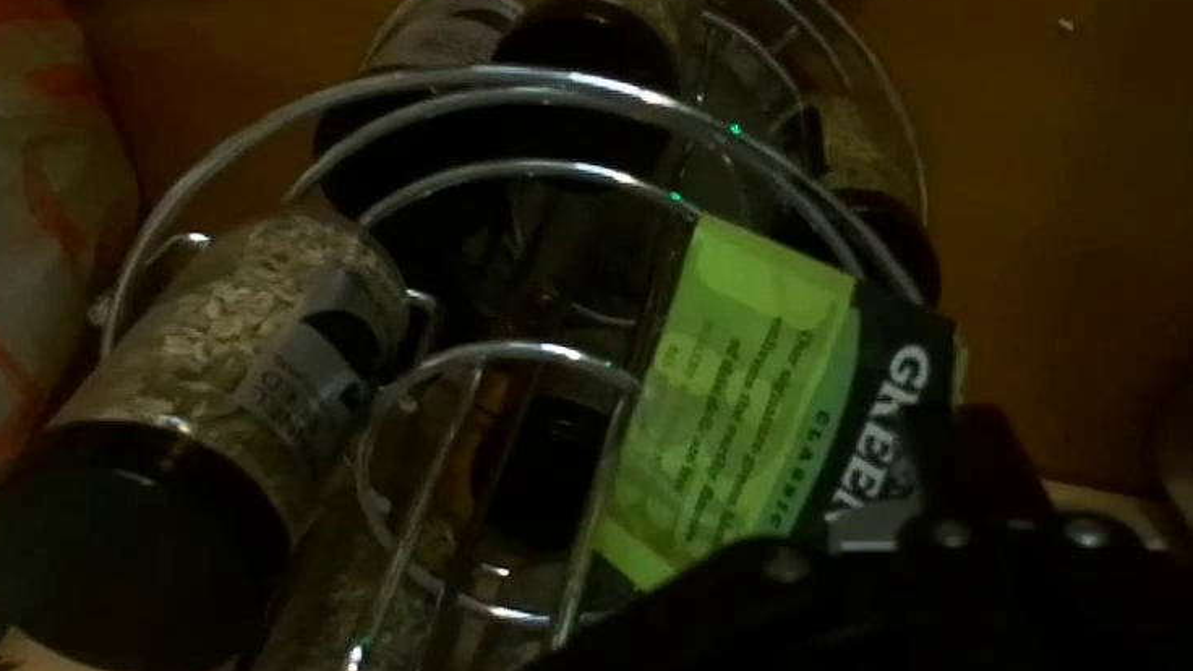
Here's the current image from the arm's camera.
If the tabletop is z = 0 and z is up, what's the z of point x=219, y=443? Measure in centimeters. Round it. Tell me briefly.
Measured up from the tabletop, point x=219, y=443 is at 22 centimeters.

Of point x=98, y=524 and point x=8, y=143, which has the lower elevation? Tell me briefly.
Of point x=98, y=524 and point x=8, y=143, point x=8, y=143 is lower.

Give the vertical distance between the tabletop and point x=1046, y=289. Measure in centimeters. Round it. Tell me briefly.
Relative to the tabletop, the height of point x=1046, y=289 is 0 centimeters.

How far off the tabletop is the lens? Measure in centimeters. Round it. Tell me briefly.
The lens's height over the tabletop is 36 centimeters.

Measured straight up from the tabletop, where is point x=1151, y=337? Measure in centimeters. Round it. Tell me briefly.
Relative to the tabletop, the height of point x=1151, y=337 is 0 centimeters.

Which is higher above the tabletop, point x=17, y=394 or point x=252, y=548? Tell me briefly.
The one that's higher is point x=252, y=548.

